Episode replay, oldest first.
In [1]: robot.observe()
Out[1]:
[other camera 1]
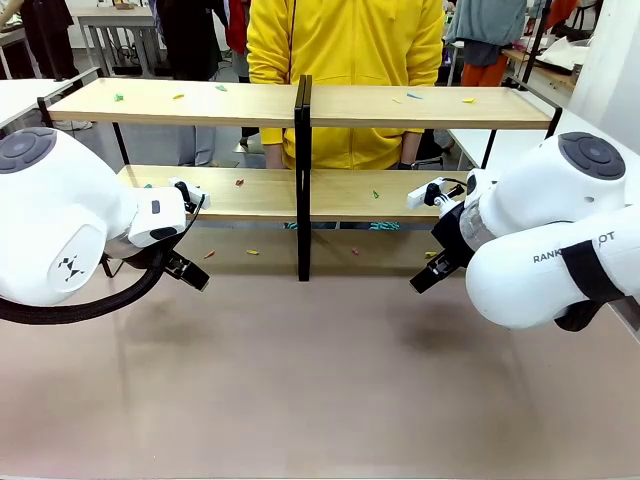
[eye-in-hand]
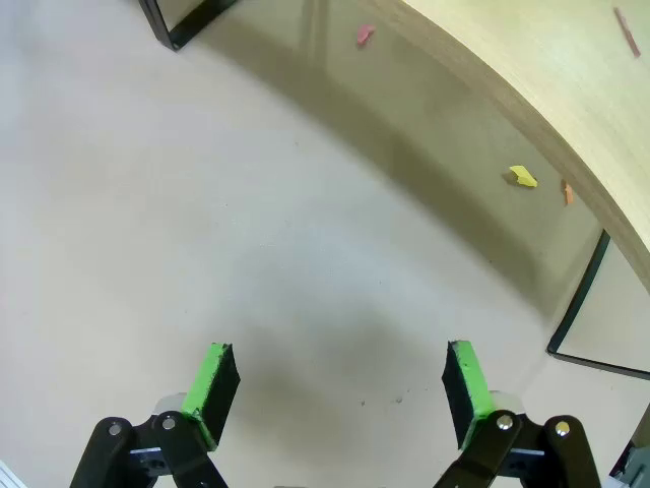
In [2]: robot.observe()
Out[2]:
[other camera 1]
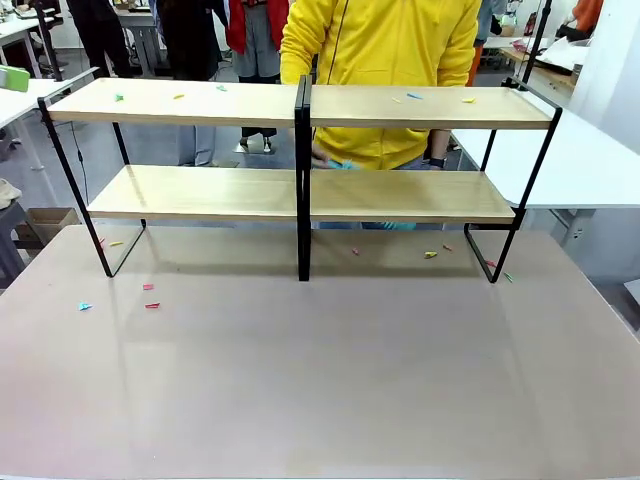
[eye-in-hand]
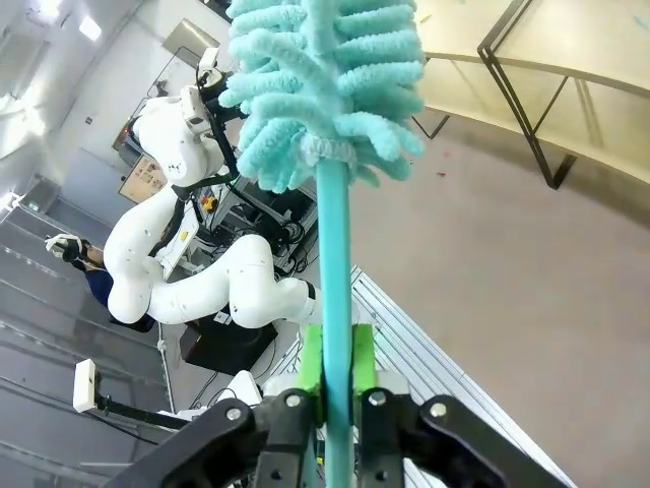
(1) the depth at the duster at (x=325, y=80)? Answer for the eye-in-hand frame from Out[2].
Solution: 10.0 centimeters
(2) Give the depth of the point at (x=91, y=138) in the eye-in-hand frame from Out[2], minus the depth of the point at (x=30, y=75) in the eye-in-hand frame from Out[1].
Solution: 475.2 centimeters
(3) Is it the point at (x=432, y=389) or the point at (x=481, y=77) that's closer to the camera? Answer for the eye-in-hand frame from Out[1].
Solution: The point at (x=481, y=77)
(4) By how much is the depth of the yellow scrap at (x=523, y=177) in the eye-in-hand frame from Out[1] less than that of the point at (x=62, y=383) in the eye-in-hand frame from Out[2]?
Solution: 241.9 centimeters
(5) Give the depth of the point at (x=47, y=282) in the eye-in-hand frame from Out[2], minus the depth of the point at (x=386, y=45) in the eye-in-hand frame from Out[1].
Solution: 311.8 centimeters
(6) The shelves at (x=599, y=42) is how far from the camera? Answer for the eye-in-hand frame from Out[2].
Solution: 29.5 centimeters
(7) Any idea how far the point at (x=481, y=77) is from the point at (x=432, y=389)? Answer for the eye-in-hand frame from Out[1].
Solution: 21.4 centimeters
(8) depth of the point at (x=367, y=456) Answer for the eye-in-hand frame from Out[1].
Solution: 23.6 centimeters
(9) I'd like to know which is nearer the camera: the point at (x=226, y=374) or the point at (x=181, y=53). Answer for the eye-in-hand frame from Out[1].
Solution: The point at (x=226, y=374)
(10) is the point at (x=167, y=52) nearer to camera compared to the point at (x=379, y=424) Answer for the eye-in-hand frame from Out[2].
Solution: No
